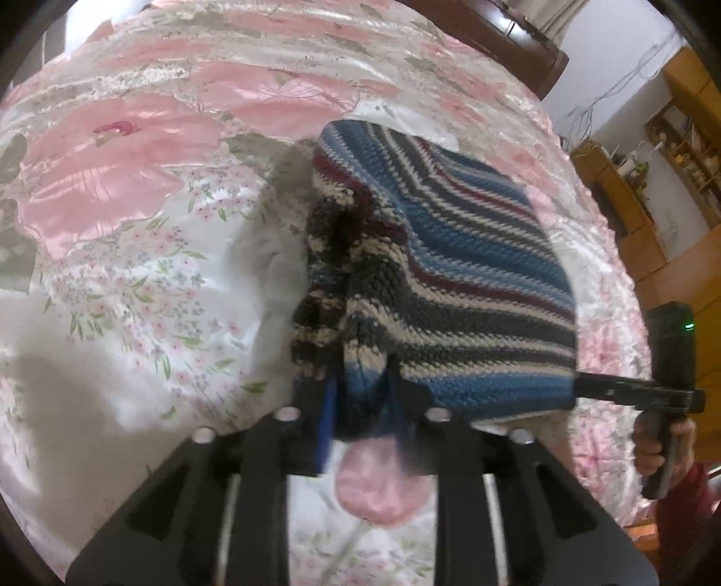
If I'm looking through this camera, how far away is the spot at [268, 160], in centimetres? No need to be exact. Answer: 19 cm
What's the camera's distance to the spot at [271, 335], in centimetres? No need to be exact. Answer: 14 cm
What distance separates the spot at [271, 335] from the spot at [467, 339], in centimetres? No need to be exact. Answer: 10 cm
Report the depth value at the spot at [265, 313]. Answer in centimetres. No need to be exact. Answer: 14 cm
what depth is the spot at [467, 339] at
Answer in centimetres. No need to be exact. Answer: 14 cm
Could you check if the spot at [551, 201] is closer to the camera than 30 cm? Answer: no
